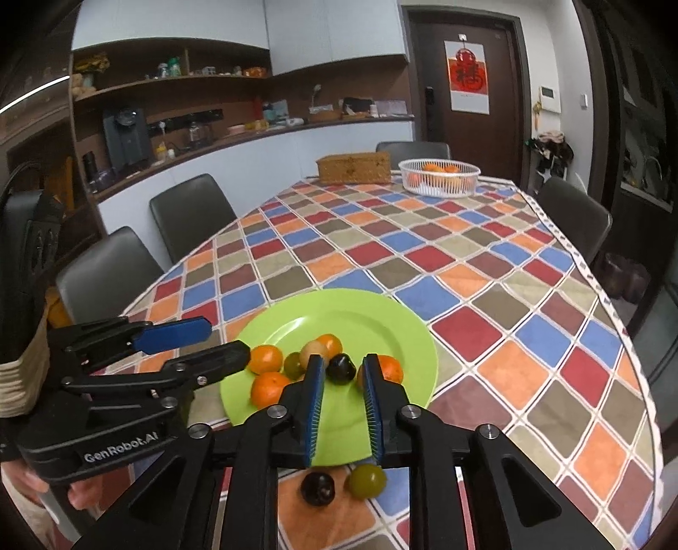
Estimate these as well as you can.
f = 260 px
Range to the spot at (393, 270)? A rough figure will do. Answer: ~397mm.
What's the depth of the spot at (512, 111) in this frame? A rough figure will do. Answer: ~1436mm.
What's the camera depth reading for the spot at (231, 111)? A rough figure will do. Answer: ~1542mm.
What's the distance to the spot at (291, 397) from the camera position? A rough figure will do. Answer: ~86mm.
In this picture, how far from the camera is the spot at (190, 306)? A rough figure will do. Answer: ~385mm.
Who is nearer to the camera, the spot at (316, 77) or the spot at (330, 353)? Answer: The spot at (330, 353).
